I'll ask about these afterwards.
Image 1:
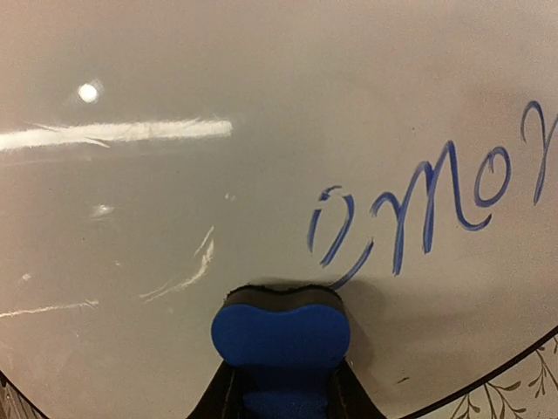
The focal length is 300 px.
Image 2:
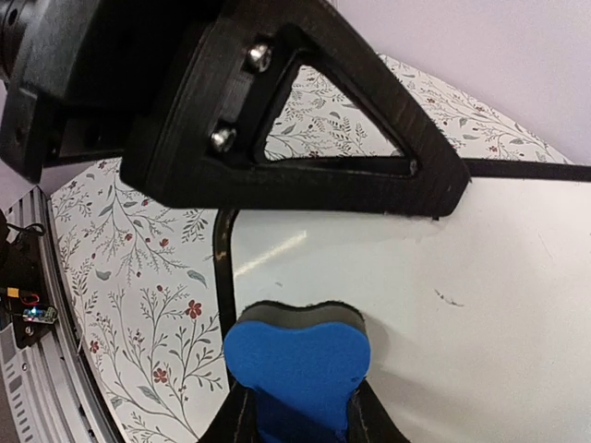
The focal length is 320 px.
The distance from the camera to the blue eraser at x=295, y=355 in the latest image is 7.3 cm.
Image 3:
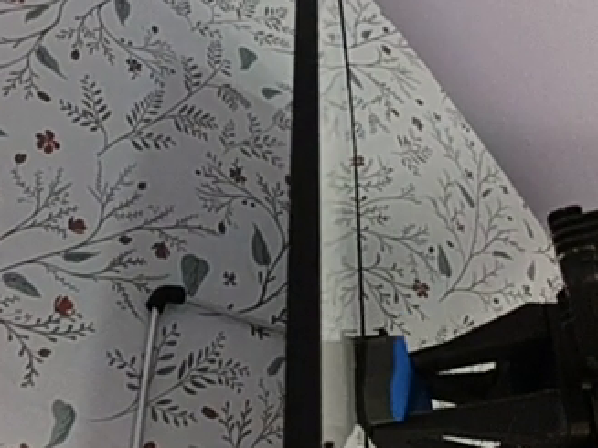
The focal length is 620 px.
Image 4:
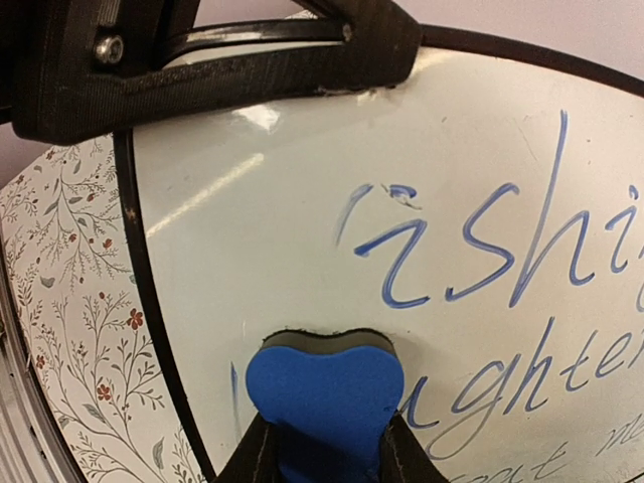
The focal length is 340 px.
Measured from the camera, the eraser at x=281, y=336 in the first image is 7.4 cm away.
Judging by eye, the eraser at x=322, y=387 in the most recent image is 7.7 cm from the camera.
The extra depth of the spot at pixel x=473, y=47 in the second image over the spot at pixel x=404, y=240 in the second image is 35.6 cm.
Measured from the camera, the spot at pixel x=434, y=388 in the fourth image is 10.3 cm away.
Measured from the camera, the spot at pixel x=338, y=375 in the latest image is 7.6 cm away.
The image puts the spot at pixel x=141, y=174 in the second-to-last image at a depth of 40.4 cm.
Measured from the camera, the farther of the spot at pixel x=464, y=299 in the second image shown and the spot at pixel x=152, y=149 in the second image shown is the spot at pixel x=464, y=299 in the second image shown.
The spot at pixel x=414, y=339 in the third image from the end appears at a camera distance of 8.9 cm.
